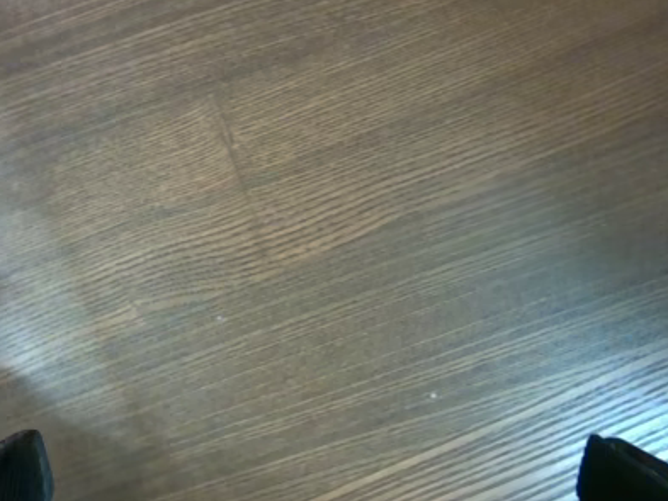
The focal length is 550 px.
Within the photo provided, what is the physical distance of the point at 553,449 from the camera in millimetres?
295

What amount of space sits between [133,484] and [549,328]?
0.237 meters

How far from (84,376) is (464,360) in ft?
0.663

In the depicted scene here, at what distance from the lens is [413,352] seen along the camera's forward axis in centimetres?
29.5

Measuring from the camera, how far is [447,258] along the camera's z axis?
29.8cm

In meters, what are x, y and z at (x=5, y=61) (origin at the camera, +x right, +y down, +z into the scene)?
(-0.176, -0.101, 0.293)

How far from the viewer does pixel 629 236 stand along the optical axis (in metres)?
0.303

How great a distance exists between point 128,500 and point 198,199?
6.39 inches

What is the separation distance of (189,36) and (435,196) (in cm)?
15.9

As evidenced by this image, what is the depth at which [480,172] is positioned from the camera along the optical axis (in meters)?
0.302

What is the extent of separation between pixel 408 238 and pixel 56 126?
7.79 inches

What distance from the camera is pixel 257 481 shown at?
0.288 meters

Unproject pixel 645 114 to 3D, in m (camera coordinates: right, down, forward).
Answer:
(0.173, -0.075, 0.307)

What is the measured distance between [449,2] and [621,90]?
0.107 m

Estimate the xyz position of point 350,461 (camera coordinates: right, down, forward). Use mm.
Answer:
(9, 112, 291)

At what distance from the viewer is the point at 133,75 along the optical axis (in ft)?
0.971

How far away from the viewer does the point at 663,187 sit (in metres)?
0.306

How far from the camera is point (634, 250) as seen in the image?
0.303 metres
